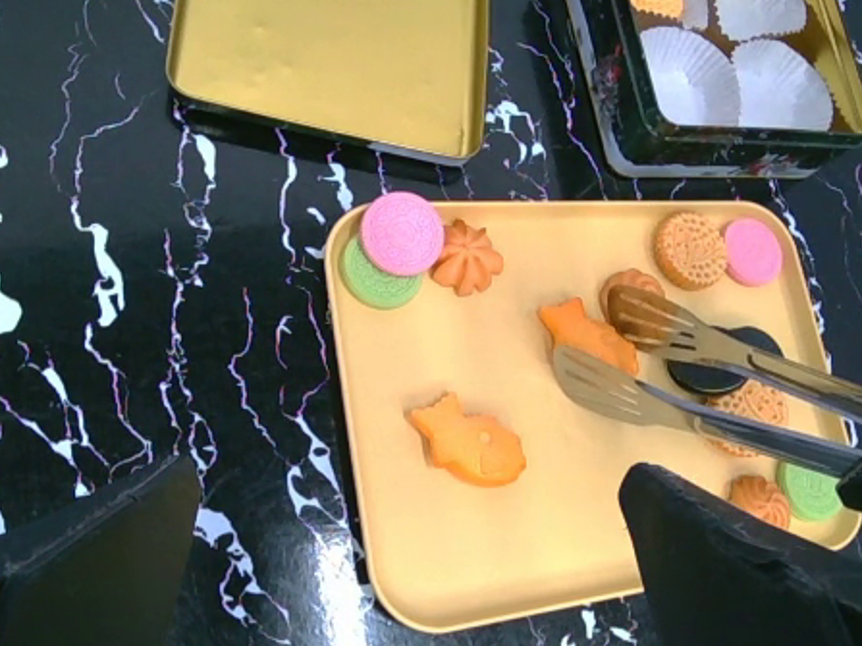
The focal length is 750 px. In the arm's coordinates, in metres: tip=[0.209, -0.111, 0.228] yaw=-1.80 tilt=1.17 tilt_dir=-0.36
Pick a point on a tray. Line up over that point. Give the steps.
Tray: at (323, 24)
Going straight down, the gripper lands at: (277, 552)
Offset right in the image: about 0.006 m
Offset up in the image: about 0.296 m
Image right, in the arm's axes = (cos(yaw), sin(yaw)) = (cos(-1.80), sin(-1.80)) = (-0.227, -0.974)
Image up, in the arm's axes = (-sin(yaw), cos(yaw)) = (0.974, -0.227)
Move = offset right * image right + offset up * image up = 0.006 * (-0.227, -0.974) + 0.296 * (0.974, -0.227) = (0.287, -0.073) m
Target = tip + move = (0.209, -0.111) + (0.287, -0.073) = (0.496, -0.184) m
Length of the move = sqrt(0.287^2 + (-0.073)^2) = 0.296 m
Already lined up (within 0.02 m)? 0.296 >= 0.02, so no
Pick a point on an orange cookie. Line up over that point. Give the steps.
Orange cookie: at (691, 249)
Going straight down, the gripper lands at: (277, 552)
Offset right in the image: about 0.234 m
Offset up in the image: about 0.185 m
Image right, in the arm's axes = (cos(yaw), sin(yaw)) = (cos(-1.80), sin(-1.80)) = (-0.227, -0.974)
Image up, in the arm's axes = (-sin(yaw), cos(yaw)) = (0.974, -0.227)
Move = offset right * image right + offset up * image up = 0.234 * (-0.227, -0.974) + 0.185 * (0.974, -0.227) = (0.127, -0.270) m
Target = tip + move = (0.209, -0.111) + (0.127, -0.270) = (0.336, -0.381) m
Length of the move = sqrt(0.127^2 + (-0.270)^2) = 0.298 m
Already lined up (within 0.02 m)? 0.298 >= 0.02, so no
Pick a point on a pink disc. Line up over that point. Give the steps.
Pink disc: at (404, 226)
Going straight down, the gripper lands at: (277, 552)
Offset right in the image: about 0.052 m
Offset up in the image: about 0.165 m
Image right, in the arm's axes = (cos(yaw), sin(yaw)) = (cos(-1.80), sin(-1.80)) = (-0.227, -0.974)
Image up, in the arm's axes = (-sin(yaw), cos(yaw)) = (0.974, -0.227)
Move = offset right * image right + offset up * image up = 0.052 * (-0.227, -0.974) + 0.165 * (0.974, -0.227) = (0.149, -0.088) m
Target = tip + move = (0.209, -0.111) + (0.149, -0.088) = (0.358, -0.199) m
Length of the move = sqrt(0.149^2 + (-0.088)^2) = 0.173 m
Already lined up (within 0.02 m)? 0.173 >= 0.02, so no
